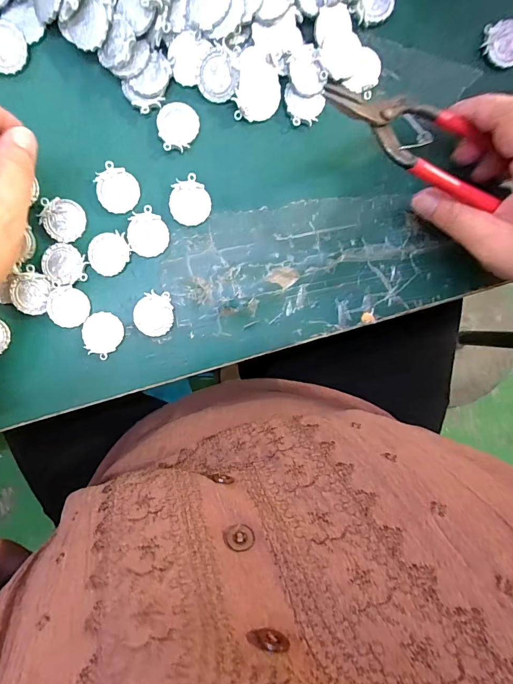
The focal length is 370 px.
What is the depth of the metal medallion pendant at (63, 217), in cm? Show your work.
Edges: (38, 220), (87, 220)
True span parallel to the image plane ≈ 3.2 cm
Span in the image = 87 - 38 = 49 px
Distance from the camera = focal length × true span / span in the image = 370 × 3.2 / 49 = 24.2 cm
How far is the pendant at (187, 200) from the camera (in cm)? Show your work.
Edges: (190, 173), (190, 226)
True span parallel to the image plane ≈ 3.6 cm
Span in the image = 226 - 173 = 53 px
Distance from the camera = focal length × true span / span in the image = 370 × 3.6 / 53 = 25.1 cm
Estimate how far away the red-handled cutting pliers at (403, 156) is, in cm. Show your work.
Edges: (324, 88), (500, 199)
True span parallel to the image plane ≈ 12.1 cm
Span in the image = √((500 - 324)² + (199 - 88)²) = 208 px
Distance from the camera = focal length × true span / span in the image = 370 × 12.1 / 208 = 21.5 cm
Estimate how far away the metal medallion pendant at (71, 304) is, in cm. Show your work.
Edges: (46, 307), (90, 307)
True span parallel to the image plane ≈ 3.0 cm
Span in the image = 90 - 46 = 44 px
Distance from the camera = focal length × true span / span in the image = 370 × 3.0 / 44 = 25.2 cm
